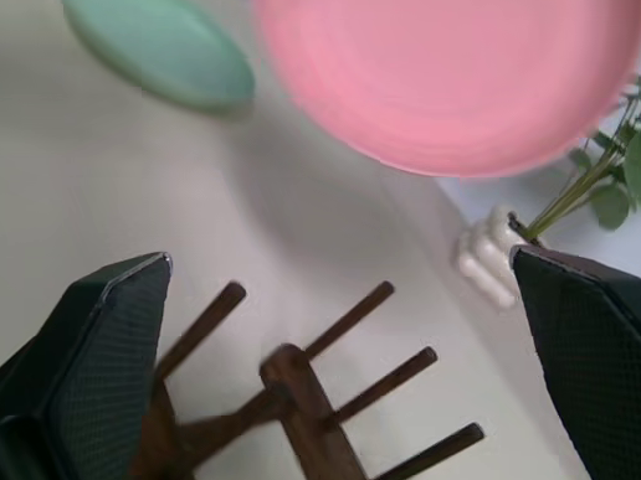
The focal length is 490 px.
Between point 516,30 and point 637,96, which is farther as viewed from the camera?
point 637,96

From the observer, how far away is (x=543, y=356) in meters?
0.093

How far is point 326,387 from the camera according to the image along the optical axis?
30.4 cm

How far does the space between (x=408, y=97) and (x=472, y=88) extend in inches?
1.47

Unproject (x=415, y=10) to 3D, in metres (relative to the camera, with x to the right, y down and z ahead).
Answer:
(0.055, -0.133, 0.284)

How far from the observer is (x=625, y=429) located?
0.229 feet

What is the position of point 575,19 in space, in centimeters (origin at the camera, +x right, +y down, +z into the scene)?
(14.3, -12.4, 27.9)

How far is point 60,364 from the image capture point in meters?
0.060

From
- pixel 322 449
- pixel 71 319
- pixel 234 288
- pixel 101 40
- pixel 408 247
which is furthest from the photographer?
pixel 408 247

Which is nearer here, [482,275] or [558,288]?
[558,288]

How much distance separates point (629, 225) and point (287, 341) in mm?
540

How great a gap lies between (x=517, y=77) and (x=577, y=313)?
244 mm

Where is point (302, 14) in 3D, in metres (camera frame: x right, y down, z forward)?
(-0.011, -0.133, 0.287)

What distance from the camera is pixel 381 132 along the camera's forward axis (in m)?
0.289

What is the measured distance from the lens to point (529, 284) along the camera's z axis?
9.8cm

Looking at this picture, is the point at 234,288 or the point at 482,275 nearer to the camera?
the point at 234,288

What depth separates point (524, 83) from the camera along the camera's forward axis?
0.288 meters

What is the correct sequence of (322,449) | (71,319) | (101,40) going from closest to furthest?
1. (71,319)
2. (322,449)
3. (101,40)

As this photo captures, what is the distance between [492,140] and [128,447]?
264 millimetres

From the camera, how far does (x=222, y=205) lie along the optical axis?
35.5cm

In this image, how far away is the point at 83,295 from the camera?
7.0 cm

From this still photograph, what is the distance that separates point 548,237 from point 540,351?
25.23 inches

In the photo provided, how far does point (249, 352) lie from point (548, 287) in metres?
0.221
